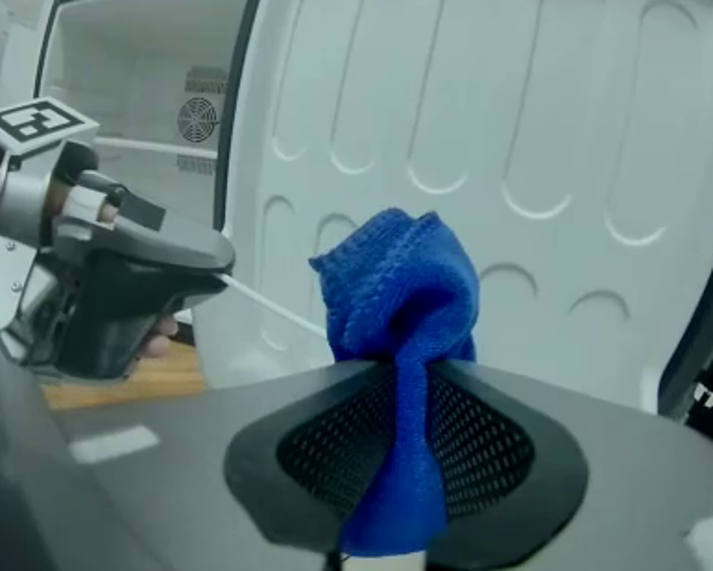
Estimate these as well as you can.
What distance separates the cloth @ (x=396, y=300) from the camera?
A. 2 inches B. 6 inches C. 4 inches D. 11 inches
C. 4 inches
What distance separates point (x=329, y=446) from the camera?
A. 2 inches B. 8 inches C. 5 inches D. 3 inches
D. 3 inches
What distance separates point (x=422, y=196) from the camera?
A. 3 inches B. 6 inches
B. 6 inches
